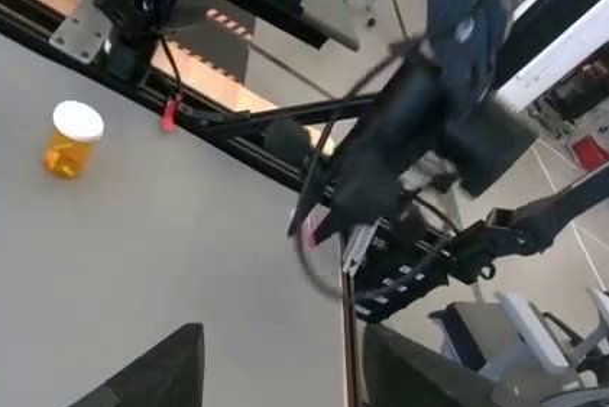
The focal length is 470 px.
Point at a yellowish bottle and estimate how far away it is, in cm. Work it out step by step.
Pixel: (75, 135)
Endpoints: (66, 179), (82, 104)
Apparent size = √((82 − 66)² + (179 − 104)²) = 77 px
Real size ≈ 7.5 cm
Distance from the camera = focal length × real size / apparent size = 470 × 7.5 / 77 = 45.8 cm
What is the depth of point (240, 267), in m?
0.531
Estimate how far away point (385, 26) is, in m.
3.989
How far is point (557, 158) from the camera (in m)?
4.557
